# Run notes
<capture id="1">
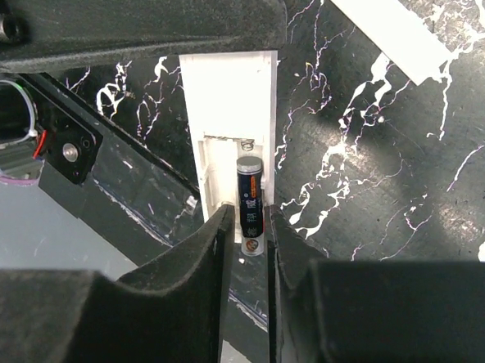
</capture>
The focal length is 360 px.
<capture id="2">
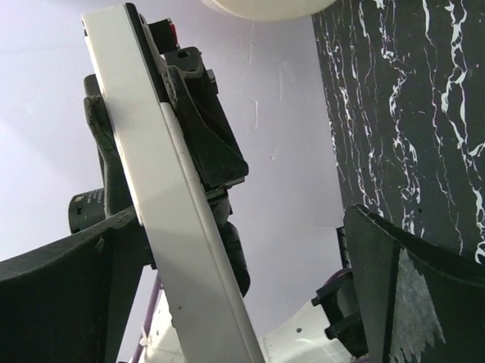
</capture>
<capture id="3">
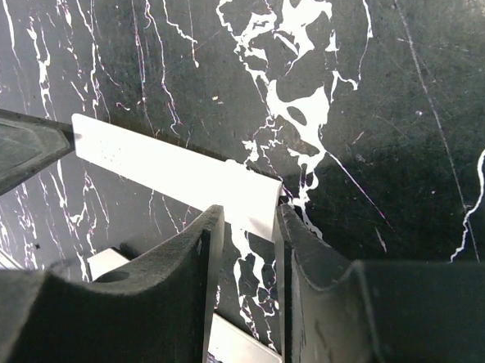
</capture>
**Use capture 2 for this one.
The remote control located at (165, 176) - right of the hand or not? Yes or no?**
No.

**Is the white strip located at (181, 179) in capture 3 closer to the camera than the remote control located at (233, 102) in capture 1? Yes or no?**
No.

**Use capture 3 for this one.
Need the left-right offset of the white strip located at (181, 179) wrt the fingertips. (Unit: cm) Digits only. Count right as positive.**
-3.7

